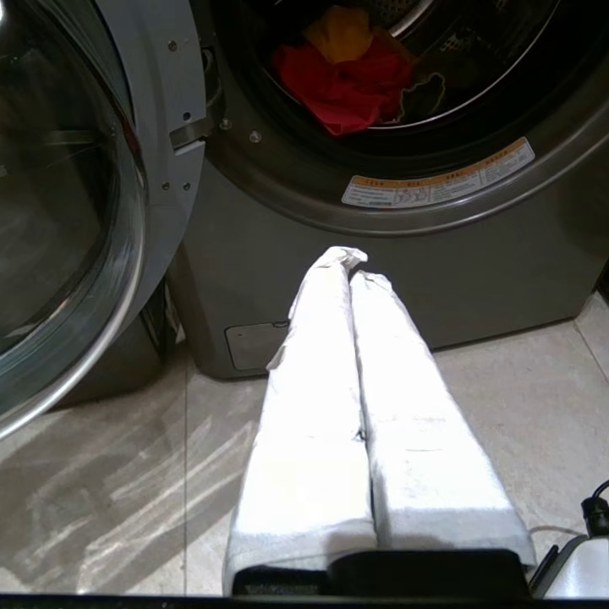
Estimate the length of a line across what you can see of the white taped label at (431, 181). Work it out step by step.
True size ≈ 23.5 cm
Opposite edges: (343, 202), (535, 158)
Size in the image = √((535 - 343)² + (202 - 158)²) = 197 px
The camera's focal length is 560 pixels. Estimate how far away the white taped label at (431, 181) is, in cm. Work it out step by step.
Distance = focal length · true size / size in the image = 560 · 23.5 / 197 = 66.8 cm
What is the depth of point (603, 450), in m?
0.772
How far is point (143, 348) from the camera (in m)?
0.819
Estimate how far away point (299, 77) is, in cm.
69.4
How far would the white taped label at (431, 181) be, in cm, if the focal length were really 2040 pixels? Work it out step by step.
Distance = focal length · true size / size in the image = 2040 · 23.5 / 197 = 243.4 cm
